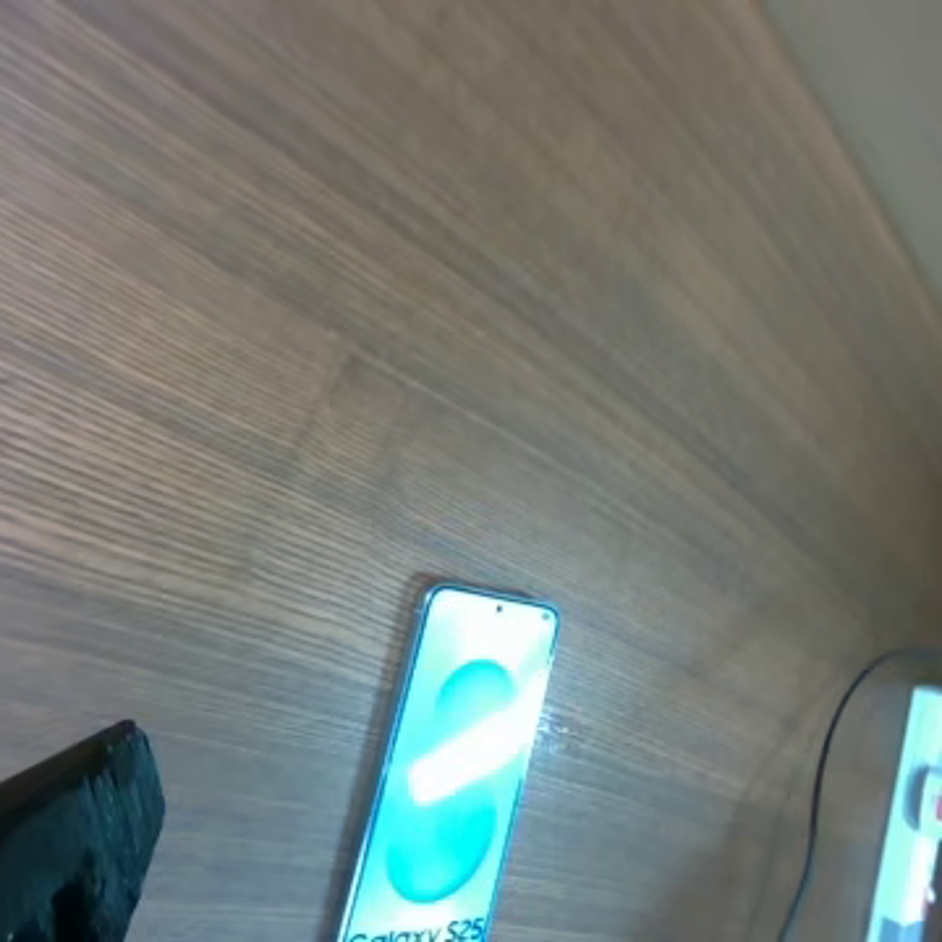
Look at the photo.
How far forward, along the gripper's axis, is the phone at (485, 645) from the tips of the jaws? 19.9 cm.
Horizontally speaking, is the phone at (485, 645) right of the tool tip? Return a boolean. False
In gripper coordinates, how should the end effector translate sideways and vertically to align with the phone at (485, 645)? Left: 3.8 cm; down: 13.5 cm.
